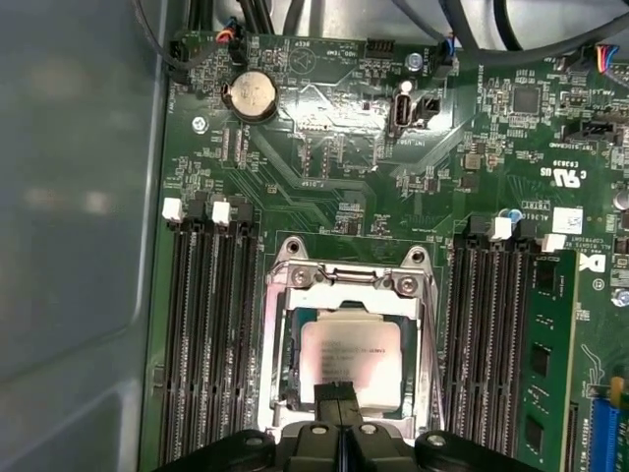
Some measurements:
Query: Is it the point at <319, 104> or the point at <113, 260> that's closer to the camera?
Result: the point at <113, 260>
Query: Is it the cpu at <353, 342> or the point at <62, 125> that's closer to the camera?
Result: the point at <62, 125>
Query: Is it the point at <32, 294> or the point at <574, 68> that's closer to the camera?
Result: the point at <32, 294>
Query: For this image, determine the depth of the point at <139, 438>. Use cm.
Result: 17.6 centimeters
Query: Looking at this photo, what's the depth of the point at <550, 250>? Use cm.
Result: 15.5 centimeters
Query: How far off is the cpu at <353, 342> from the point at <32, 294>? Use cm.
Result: 11.6 centimeters
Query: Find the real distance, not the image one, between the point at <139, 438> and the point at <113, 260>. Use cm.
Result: 8.8 centimeters
